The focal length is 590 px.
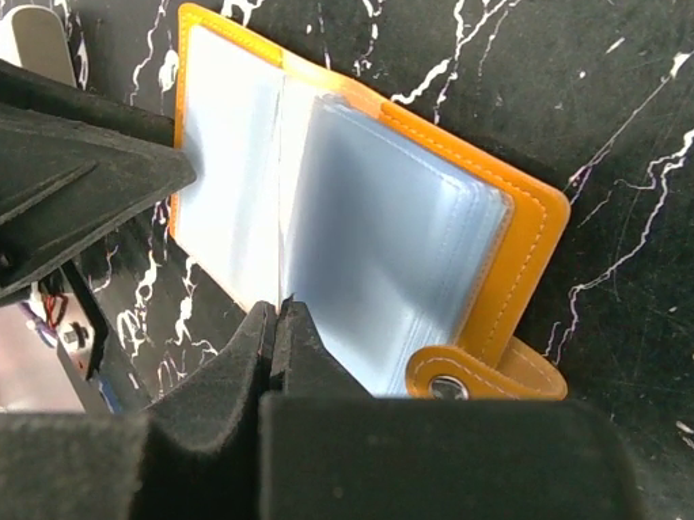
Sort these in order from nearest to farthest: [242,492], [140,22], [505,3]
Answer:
[242,492] → [505,3] → [140,22]

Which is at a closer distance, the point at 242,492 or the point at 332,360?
the point at 242,492

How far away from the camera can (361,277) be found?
174 mm

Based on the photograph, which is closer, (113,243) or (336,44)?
(336,44)

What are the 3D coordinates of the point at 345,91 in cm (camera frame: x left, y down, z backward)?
(0.1, -4.8, -16.8)

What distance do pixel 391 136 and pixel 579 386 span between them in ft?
0.25

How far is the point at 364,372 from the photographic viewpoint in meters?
0.18

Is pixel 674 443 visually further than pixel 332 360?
Yes

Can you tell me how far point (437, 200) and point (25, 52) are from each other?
0.25 metres

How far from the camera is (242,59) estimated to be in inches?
7.47

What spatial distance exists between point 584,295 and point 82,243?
163mm

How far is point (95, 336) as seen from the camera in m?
0.38

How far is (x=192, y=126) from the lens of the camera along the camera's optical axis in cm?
21.8

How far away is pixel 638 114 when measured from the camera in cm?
12.2

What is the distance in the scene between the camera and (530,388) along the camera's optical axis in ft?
0.46

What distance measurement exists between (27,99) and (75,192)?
4.5 cm

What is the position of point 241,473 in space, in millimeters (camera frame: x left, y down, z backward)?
(10, 20, -55)

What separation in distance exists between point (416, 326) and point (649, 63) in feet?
0.27

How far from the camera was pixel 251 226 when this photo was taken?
20.9cm

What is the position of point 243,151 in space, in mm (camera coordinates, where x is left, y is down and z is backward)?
(36, -38, -201)

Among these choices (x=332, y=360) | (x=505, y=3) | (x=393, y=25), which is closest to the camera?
(x=332, y=360)

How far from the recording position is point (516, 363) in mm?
150
